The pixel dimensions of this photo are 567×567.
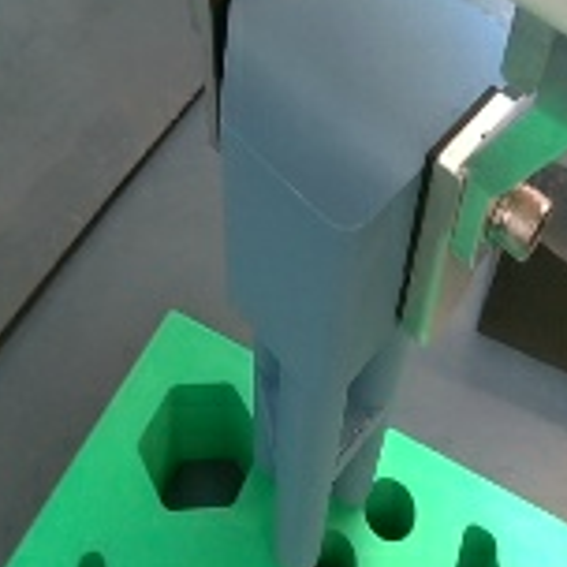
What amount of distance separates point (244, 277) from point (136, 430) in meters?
0.127

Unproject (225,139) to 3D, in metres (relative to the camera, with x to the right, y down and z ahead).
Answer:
(-0.013, -0.025, 0.137)

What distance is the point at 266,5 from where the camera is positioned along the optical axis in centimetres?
13.9

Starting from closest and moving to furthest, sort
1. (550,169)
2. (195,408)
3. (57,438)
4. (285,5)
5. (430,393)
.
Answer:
1. (285,5)
2. (195,408)
3. (57,438)
4. (430,393)
5. (550,169)

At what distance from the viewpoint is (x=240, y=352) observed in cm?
28.2

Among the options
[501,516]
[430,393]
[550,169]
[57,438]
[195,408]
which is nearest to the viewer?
[501,516]

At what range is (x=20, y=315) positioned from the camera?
35.6 centimetres

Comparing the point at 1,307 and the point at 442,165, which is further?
the point at 1,307

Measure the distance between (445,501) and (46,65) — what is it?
0.296 metres

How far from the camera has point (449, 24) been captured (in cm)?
14.3

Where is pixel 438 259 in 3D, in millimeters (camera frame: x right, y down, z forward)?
(34, -4, 130)

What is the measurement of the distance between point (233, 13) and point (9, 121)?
0.250 m

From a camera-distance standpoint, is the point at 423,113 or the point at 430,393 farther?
the point at 430,393

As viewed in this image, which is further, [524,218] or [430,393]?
[430,393]

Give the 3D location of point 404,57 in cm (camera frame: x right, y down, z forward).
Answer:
(2.7, -3.8, 13.4)

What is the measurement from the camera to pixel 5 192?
0.342 meters

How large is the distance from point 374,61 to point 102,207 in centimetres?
31.6

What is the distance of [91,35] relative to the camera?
39.0 centimetres

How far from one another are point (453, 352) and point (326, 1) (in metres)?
0.245

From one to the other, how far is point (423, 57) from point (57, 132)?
29.7 centimetres

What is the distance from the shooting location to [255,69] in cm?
13.1

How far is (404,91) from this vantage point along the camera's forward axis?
12.8 cm

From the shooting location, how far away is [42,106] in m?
0.361
